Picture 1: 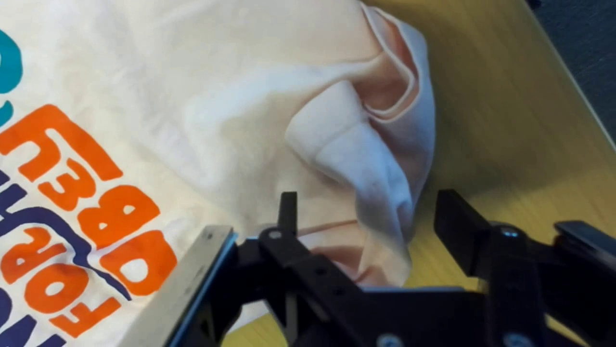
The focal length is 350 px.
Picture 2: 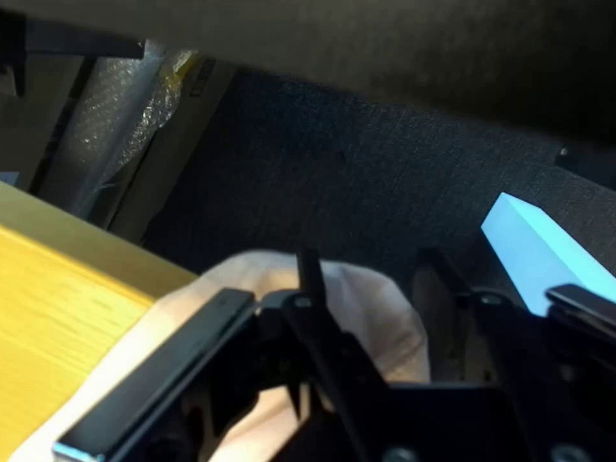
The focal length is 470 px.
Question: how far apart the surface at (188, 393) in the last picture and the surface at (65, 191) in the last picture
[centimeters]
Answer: roughly 63.5 centimeters

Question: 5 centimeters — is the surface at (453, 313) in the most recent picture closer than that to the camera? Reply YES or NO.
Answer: NO

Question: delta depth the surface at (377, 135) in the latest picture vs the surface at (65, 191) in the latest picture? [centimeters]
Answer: 20.0 centimeters.

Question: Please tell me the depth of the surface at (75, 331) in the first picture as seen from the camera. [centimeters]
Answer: Somewhere near 24.4 centimeters.

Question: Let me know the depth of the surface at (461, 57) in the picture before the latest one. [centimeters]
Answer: Close to 16.3 centimeters.

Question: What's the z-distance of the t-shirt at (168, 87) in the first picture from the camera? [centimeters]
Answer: Close to 18.3 centimeters.

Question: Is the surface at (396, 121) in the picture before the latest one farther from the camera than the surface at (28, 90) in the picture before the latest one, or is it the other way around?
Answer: The surface at (28, 90) in the picture before the latest one sits farther back.

